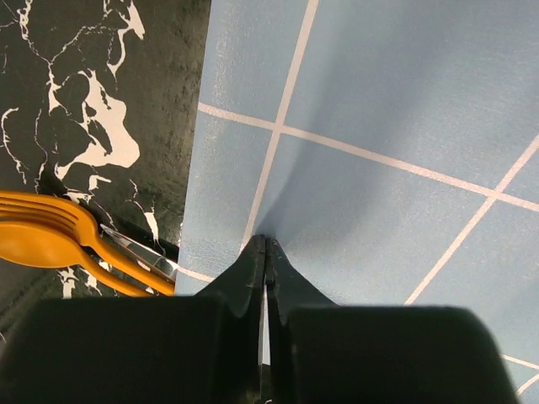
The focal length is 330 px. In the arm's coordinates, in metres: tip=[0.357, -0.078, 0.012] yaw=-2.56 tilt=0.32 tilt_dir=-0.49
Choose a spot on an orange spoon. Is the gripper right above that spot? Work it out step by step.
Orange spoon: pixel (30, 244)
Going straight down, the gripper lands at: (267, 243)
Error right in the image ≈ -0.117 m
Error up in the image ≈ -0.008 m
Image right, in the arm's axes = (cos(yaw), sin(yaw)) = (cos(-2.56), sin(-2.56)) = (-0.836, -0.549)
Image up, in the arm's axes = (-sin(yaw), cos(yaw)) = (0.549, -0.836)
Move = error right × image right + error up × image up = -0.117 × (-0.836, -0.549) + (-0.008) × (0.549, -0.836) = (0.093, 0.071) m
Target = tip + move = (0.357, -0.078) + (0.093, 0.071) = (0.450, -0.007) m
Distance to move = √(0.093² + 0.071²) = 0.117 m
Lined up (within 0.02 m)? 0.117 ≥ 0.02, so no
